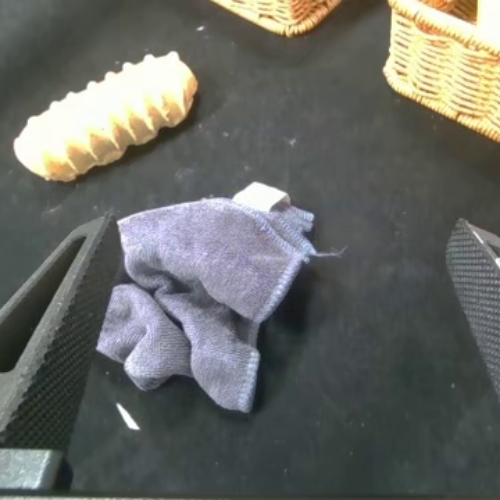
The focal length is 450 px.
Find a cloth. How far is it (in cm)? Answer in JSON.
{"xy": [204, 299], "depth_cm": 24.9}
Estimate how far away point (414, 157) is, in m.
0.286
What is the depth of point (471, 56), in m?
0.243
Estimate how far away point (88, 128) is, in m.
0.329
